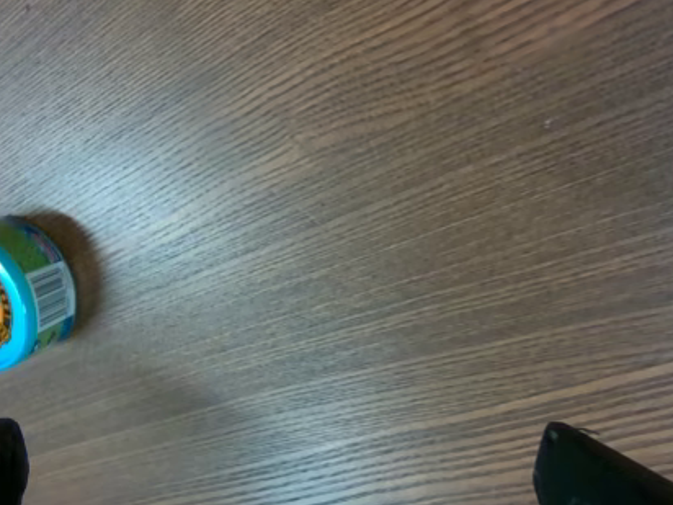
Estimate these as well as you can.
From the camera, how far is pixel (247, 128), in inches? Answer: approx. 9in
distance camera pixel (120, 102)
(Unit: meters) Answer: approx. 0.23m
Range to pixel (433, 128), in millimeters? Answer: approx. 199mm
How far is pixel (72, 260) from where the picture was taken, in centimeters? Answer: approx. 26cm
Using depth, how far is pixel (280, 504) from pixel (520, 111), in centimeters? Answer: approx. 21cm
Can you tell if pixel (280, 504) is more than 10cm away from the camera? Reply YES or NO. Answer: YES
